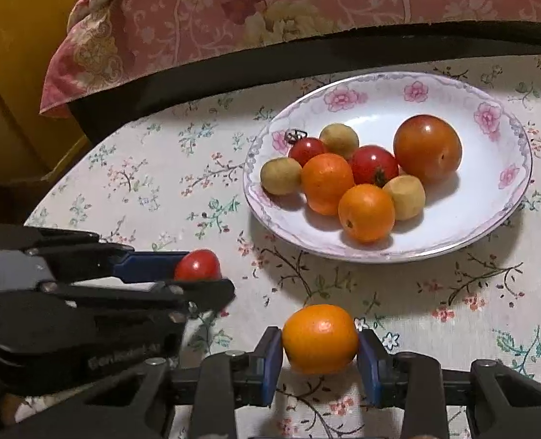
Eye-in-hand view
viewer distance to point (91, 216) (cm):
32.6
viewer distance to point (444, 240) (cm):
16.9
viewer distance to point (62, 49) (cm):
40.2
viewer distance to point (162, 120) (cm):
40.2
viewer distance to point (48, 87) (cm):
42.4
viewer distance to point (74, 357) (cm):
10.4
